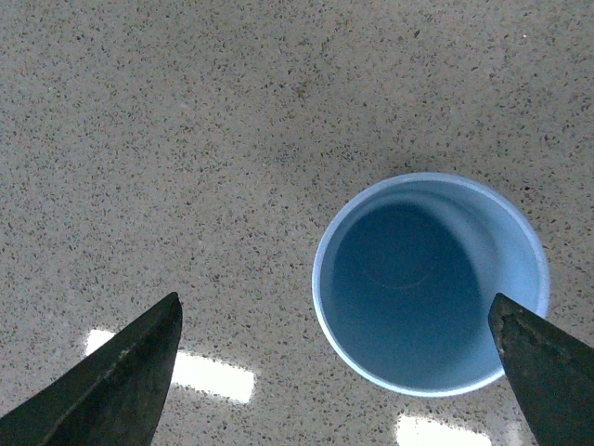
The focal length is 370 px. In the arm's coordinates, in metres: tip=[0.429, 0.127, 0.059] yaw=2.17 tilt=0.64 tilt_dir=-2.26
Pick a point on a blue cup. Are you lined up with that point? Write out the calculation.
Blue cup: at (415, 259)
Where the gripper would land if lowered vertically: (340, 294)
Offset right in the picture ~ 0.039 m
Offset up in the picture ~ 0.015 m
Picture right, in the arm's axes = (cos(yaw), sin(yaw)) = (cos(2.17), sin(2.17)) = (-0.564, 0.826)
Picture up, in the arm's axes = (-sin(yaw), cos(yaw)) = (-0.826, -0.564)
Move = offset right * picture right + offset up * picture up = 0.039 * (-0.564, 0.826) + 0.015 * (-0.826, -0.564) = (-0.034, 0.024) m
Goal = tip + move = (0.429, 0.127) + (-0.034, 0.024) = (0.395, 0.151) m
Distance to move = sqrt((-0.034)**2 + 0.024**2) = 0.042 m
Lined up (within 0.02 m)? 0.042 >= 0.02, so no
